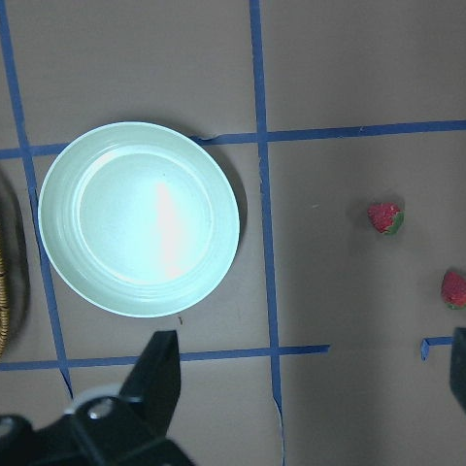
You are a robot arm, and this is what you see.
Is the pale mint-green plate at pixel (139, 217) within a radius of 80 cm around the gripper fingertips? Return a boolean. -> true
